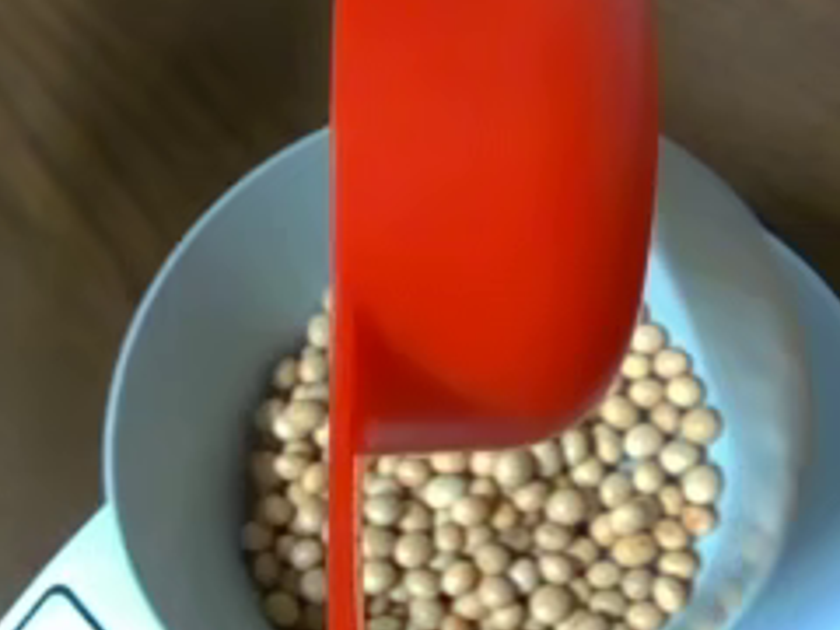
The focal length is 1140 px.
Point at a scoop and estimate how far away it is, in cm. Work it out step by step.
Pixel: (495, 15)
Edges: (333, 337), (624, 340)
Apparent size = √((624 − 333)² + (340 − 337)²) = 291 px
True size ≈ 2.8 cm
Depth = focal length × true size / apparent size = 1140 × 2.8 / 291 = 11.0 cm
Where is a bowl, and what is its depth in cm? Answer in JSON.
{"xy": [229, 302], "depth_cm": 22.5}
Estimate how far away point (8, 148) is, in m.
0.358
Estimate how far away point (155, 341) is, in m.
0.214
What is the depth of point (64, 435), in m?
0.313
